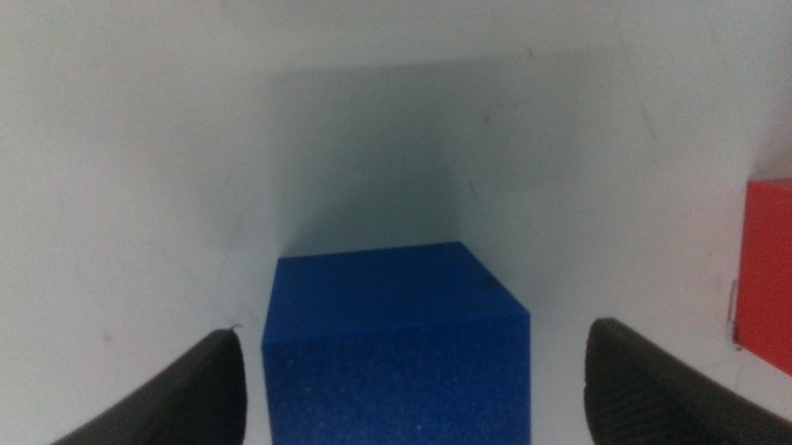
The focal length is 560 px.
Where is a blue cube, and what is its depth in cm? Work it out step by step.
Location: (397, 345)
Edges: (262, 343), (529, 343)
Span in the image = 529 - 262 = 267 px
Real span ≈ 5.2 cm
Depth = focal length · real span / span in the image = 560 · 5.2 / 267 = 10.9 cm
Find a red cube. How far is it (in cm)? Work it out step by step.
Location: (762, 322)
Edges: (763, 181), (763, 357)
Span in the image = 357 - 181 = 176 px
Real span ≈ 5.1 cm
Depth = focal length · real span / span in the image = 560 · 5.1 / 176 = 16.2 cm
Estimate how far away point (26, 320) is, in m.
0.14
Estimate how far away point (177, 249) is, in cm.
14.3
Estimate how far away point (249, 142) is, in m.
0.14
